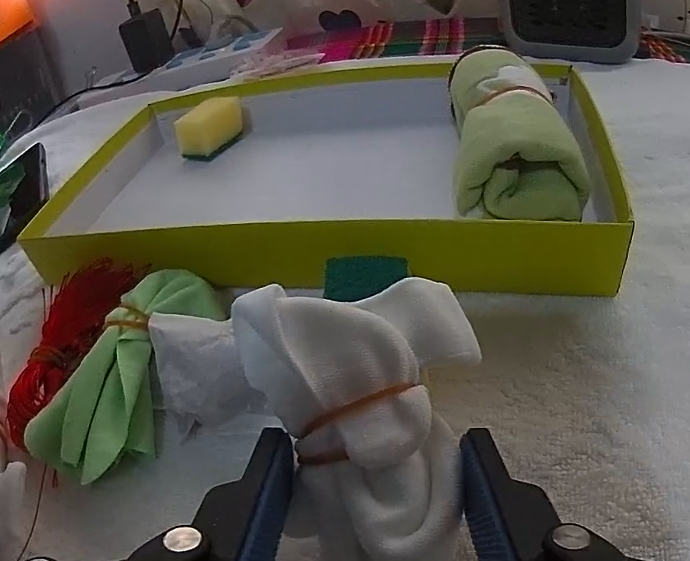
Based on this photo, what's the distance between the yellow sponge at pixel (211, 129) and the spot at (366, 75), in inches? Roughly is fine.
~4 inches
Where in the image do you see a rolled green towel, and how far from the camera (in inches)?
(517, 152), 7 inches
